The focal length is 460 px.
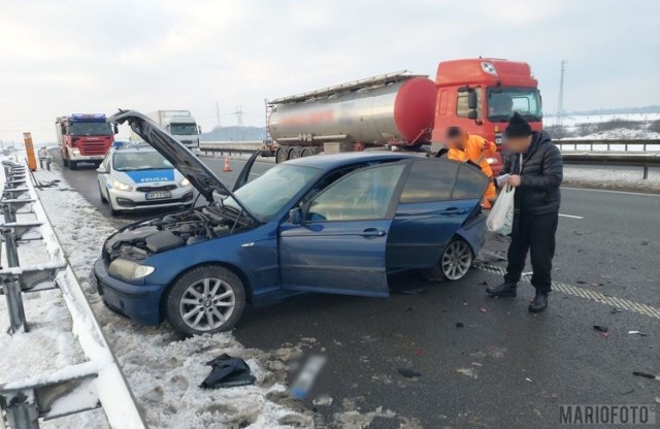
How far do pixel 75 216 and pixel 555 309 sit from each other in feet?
29.9

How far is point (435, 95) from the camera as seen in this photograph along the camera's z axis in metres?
13.3

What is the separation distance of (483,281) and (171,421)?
3.69 m

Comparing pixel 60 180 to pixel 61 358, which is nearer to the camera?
pixel 61 358

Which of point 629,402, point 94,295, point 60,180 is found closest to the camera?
point 629,402

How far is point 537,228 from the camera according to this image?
4285mm

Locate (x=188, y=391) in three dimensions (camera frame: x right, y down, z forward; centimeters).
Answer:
(-94, 118, 303)

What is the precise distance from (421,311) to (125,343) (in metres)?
2.63

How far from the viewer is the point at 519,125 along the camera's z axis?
4.19 metres

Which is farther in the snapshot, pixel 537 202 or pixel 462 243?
pixel 462 243

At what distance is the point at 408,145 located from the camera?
1341 centimetres

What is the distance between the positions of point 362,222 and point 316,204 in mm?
448

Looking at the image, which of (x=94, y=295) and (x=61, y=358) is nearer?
(x=61, y=358)

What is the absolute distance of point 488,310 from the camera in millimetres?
4344

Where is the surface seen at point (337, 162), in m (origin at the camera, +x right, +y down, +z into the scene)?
(0.08, -0.52, 4.55)

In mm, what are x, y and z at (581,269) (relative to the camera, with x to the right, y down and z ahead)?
(3011, 662, 5457)

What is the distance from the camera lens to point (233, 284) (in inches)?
154

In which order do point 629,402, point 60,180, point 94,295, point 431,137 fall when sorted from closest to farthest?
point 629,402, point 94,295, point 431,137, point 60,180

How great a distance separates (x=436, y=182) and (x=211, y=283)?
252cm

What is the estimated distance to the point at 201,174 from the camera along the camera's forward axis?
4820 millimetres

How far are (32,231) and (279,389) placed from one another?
9.74ft

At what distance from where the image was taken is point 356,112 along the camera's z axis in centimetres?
1521

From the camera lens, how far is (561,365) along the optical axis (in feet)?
10.9
